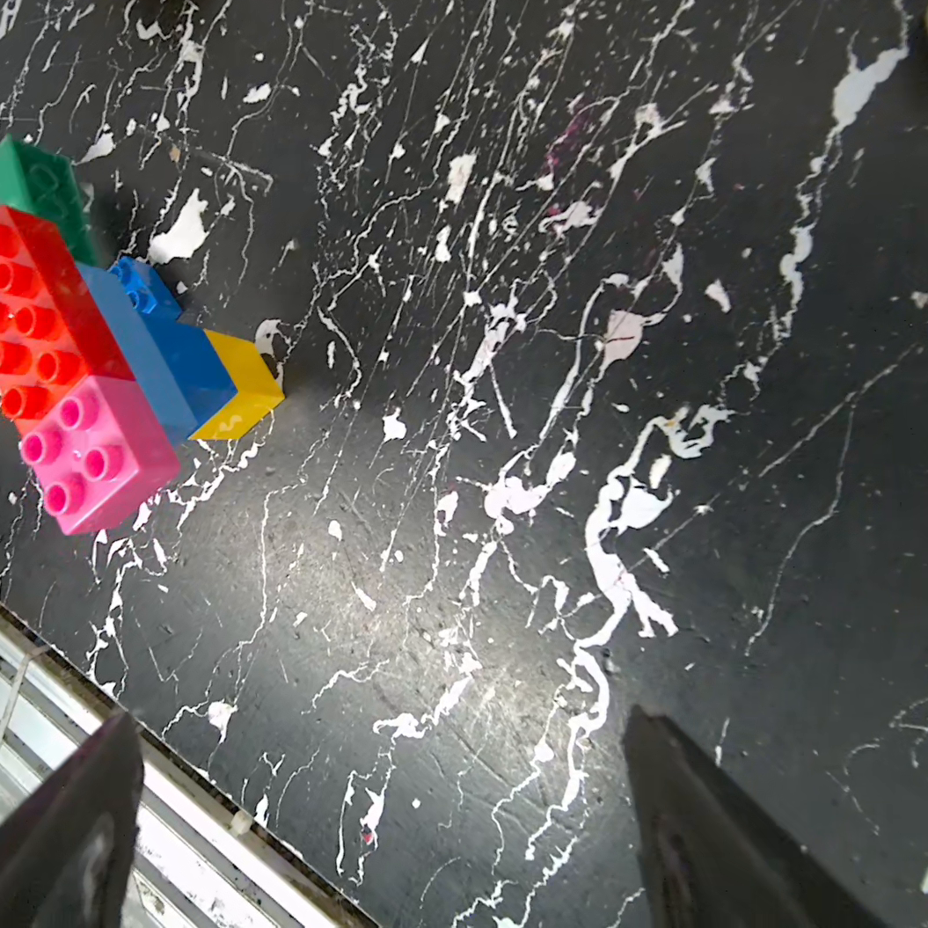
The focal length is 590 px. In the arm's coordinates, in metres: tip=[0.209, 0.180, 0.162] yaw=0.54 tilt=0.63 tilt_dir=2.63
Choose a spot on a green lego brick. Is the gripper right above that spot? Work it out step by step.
Green lego brick: pixel (35, 182)
Going straight down, the gripper lands at: (522, 569)
Gap right in the picture: about -0.217 m
Gap up in the picture: about 0.161 m
Picture right, in the arm's axes = (cos(yaw), sin(yaw)) = (cos(0.54), sin(0.54)) = (0.858, 0.514)
Picture up, in the arm's axes = (-sin(yaw), cos(yaw)) = (-0.514, 0.858)
Move = gap right * picture right + gap up * picture up = -0.217 * (0.858, 0.514) + 0.161 * (-0.514, 0.858) = (-0.269, 0.027) m
Goal = tip + move = (0.209, 0.180) + (-0.269, 0.027) = (-0.060, 0.207) m
Length of the move = sqrt((-0.269)^2 + 0.027^2) = 0.270 m
Lined up (within 0.02 m)? 0.270 >= 0.02, so no
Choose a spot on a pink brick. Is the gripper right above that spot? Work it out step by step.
Pink brick: pixel (99, 453)
Going straight down, the gripper lands at: (522, 569)
Gap right in the picture: about -0.103 m
Gap up in the picture: about 0.043 m
Picture right, in the arm's axes = (cos(yaw), sin(yaw)) = (cos(0.54), sin(0.54)) = (0.858, 0.514)
Picture up, in the arm's axes = (-sin(yaw), cos(yaw)) = (-0.514, 0.858)
Move = gap right * picture right + gap up * picture up = -0.103 * (0.858, 0.514) + 0.043 * (-0.514, 0.858) = (-0.110, -0.016) m
Goal = tip + move = (0.209, 0.180) + (-0.110, -0.016) = (0.099, 0.164) m
Length of the move = sqrt((-0.110)^2 + (-0.016)^2) = 0.111 m
Lined up (within 0.02 m)? 0.111 >= 0.02, so no
